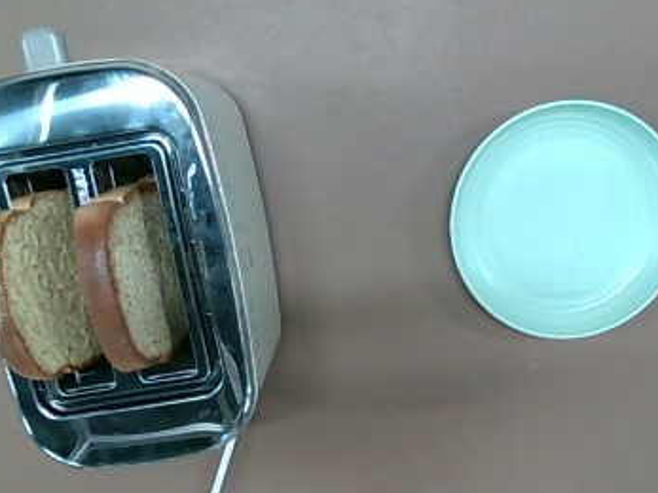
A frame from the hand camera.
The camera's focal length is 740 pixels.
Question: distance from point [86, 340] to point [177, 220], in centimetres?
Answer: 9.8 centimetres.

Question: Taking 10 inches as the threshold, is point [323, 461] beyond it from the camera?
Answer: Yes.

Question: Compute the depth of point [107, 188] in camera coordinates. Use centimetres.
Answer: 45.9 centimetres.

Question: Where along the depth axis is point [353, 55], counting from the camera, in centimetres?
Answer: 60.2 centimetres.

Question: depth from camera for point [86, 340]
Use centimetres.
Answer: 46.6 centimetres.

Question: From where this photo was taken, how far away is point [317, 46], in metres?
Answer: 0.602 metres.

